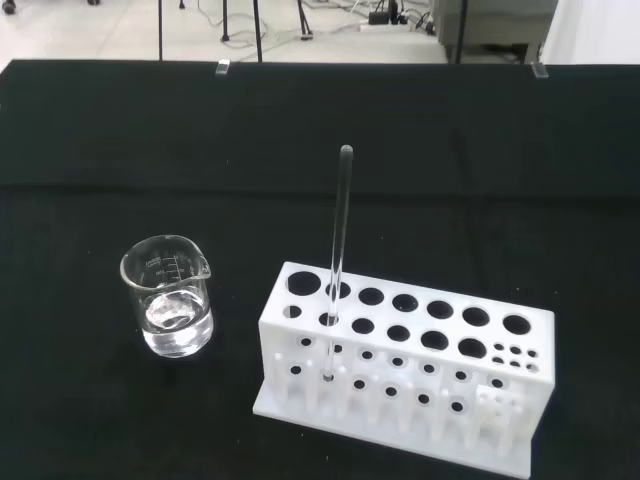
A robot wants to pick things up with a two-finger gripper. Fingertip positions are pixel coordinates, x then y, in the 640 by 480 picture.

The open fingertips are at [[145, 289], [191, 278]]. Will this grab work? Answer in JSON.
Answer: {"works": false, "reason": "too_narrow"}

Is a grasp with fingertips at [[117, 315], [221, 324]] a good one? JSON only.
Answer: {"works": false, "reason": "slips"}

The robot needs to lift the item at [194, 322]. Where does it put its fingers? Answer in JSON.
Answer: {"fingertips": [[115, 297], [218, 270]]}

